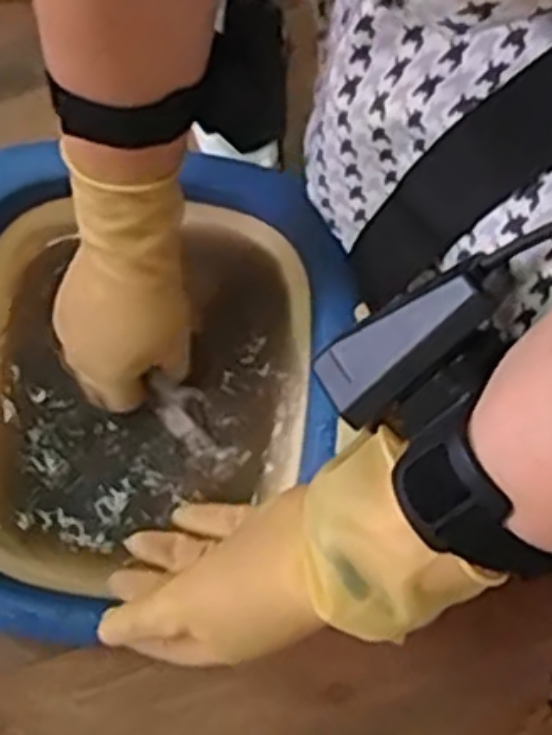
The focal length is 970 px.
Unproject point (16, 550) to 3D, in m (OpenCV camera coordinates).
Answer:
(-0.161, 0.113, 0.594)

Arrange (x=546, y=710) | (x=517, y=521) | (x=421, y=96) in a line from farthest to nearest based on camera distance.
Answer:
1. (x=546, y=710)
2. (x=421, y=96)
3. (x=517, y=521)

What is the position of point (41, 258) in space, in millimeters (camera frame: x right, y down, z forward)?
(-153, -71, 626)

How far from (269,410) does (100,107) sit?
0.792 feet

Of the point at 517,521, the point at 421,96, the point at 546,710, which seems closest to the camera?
the point at 517,521

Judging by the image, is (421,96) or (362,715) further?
(362,715)

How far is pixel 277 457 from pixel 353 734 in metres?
0.19

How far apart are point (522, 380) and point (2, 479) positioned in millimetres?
406

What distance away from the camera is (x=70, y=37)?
38.1cm

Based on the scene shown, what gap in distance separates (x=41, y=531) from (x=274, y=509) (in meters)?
0.27

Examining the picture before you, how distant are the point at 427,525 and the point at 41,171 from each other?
389mm

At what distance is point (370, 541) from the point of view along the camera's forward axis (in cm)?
32.4

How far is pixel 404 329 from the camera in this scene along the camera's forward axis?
319 millimetres

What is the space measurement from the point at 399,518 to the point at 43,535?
336mm

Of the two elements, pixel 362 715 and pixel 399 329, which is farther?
pixel 362 715

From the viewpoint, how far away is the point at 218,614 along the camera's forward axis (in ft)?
1.22

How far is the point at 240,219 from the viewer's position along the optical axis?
628mm

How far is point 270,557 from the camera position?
34.9 centimetres

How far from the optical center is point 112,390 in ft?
1.85

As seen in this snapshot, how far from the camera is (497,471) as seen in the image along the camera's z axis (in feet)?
0.95

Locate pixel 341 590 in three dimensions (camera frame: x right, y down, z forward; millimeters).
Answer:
(22, 76, 330)

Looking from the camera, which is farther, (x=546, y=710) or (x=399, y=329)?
(x=546, y=710)

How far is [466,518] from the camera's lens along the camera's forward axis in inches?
11.76
